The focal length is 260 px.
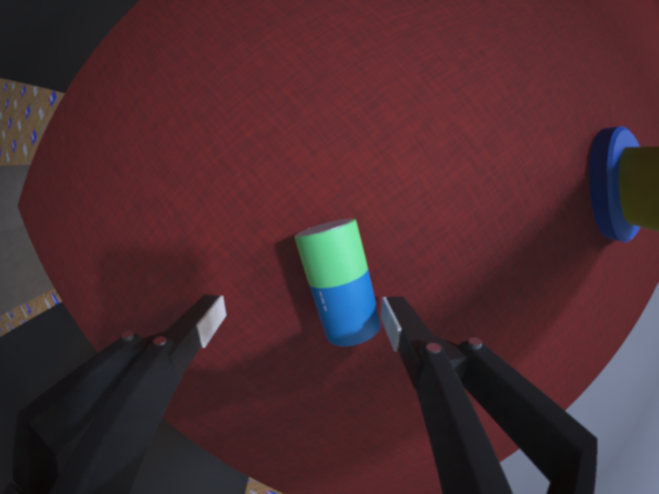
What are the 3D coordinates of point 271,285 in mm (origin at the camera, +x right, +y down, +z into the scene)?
(-29, 19, 125)

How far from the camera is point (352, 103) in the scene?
107 millimetres

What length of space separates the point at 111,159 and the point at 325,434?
22.7 cm

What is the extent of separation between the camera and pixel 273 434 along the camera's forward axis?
0.151 meters

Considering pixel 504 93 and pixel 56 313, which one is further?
pixel 56 313

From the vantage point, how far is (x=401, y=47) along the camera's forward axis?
100 mm

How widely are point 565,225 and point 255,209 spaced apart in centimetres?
18.9

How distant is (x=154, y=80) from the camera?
3.93 inches

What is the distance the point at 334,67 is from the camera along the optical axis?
4.04 inches

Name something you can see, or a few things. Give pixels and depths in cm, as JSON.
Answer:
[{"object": "battery", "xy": [340, 281], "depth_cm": 9.8}]

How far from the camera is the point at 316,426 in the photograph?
148 millimetres

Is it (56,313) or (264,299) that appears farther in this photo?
(56,313)

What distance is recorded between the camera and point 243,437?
15.3 centimetres

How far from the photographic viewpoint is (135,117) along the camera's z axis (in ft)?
0.342

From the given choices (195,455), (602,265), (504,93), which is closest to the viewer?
(504,93)

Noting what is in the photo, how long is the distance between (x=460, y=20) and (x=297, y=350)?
8.32 inches

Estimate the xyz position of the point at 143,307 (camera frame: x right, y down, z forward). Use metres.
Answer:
(-0.115, 0.038, 0.128)

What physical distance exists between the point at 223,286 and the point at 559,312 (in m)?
0.226
